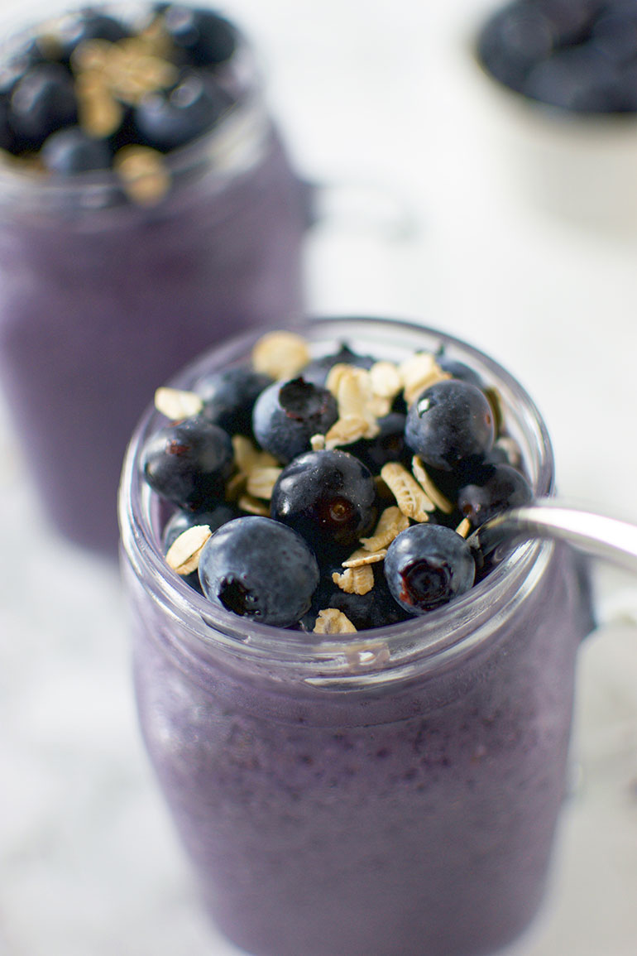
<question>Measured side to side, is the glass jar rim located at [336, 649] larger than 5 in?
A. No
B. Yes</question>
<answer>A</answer>
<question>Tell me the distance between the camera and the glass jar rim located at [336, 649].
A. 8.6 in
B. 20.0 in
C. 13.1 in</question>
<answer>A</answer>
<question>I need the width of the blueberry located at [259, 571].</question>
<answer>0.7 in</answer>
